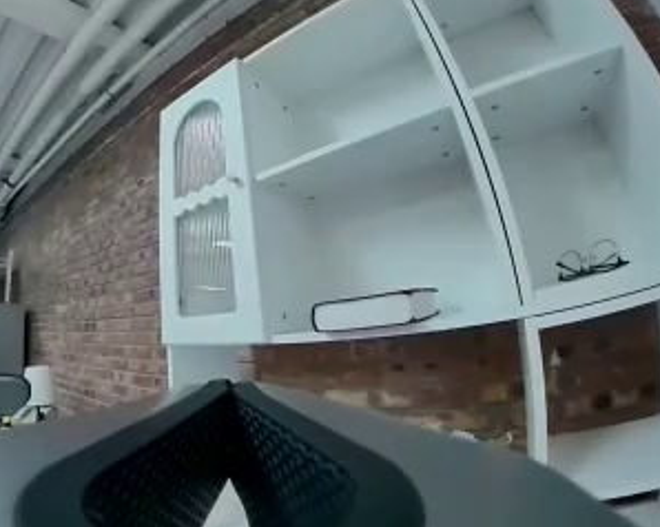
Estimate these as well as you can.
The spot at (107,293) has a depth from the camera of four feet.
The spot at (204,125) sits two feet from the camera.
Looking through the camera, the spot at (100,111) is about five feet away.
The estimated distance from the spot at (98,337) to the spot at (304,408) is six feet.
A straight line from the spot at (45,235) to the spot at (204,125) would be seven feet long.
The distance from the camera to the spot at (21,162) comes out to five feet.
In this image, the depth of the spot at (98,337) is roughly four feet.
